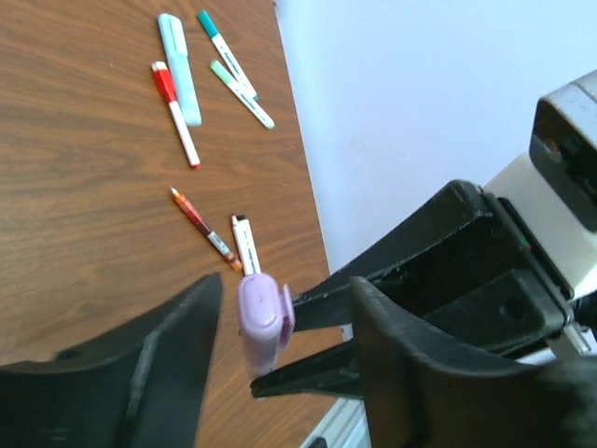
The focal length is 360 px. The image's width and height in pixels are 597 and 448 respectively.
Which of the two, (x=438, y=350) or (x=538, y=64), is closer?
(x=438, y=350)

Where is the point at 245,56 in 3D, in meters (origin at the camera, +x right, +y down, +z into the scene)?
(-0.084, -0.244, 0.518)

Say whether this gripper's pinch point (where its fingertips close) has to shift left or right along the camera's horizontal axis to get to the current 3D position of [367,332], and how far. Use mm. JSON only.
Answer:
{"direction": "right", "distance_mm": 27}

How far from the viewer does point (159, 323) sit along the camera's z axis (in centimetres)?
9.4

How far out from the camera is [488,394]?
4.5cm

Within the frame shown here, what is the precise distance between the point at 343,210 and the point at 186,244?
13.91 inches

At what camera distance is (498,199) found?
161 mm

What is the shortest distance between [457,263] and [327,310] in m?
0.064

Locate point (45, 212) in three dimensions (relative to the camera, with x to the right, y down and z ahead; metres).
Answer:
(-0.189, -0.011, 0.262)

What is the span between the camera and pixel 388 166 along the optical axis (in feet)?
2.011

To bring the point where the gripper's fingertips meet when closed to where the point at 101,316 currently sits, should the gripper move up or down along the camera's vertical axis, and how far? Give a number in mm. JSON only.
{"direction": "down", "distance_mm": 46}

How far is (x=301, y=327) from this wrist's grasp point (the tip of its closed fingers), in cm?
4.6

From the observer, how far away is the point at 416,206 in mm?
596

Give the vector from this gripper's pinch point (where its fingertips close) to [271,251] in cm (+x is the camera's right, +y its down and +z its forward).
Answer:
(-3.6, 0.9, 34.3)

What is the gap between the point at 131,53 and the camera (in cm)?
35.1

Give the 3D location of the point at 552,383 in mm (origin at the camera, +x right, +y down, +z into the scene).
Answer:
(24, 15, 35)

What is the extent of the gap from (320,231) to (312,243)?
40mm

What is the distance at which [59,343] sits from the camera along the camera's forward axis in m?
0.256

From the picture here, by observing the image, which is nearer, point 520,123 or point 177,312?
point 177,312

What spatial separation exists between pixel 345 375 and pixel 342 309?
0.106ft

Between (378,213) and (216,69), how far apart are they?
1.127 feet

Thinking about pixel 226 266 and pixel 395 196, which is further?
pixel 395 196

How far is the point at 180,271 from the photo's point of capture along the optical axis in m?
0.357

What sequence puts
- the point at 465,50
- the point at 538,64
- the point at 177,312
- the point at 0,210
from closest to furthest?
the point at 177,312 → the point at 0,210 → the point at 538,64 → the point at 465,50

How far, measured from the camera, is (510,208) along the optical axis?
155 mm

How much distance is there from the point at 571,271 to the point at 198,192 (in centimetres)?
34.1

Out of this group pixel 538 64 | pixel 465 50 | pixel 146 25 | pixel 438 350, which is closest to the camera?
pixel 438 350
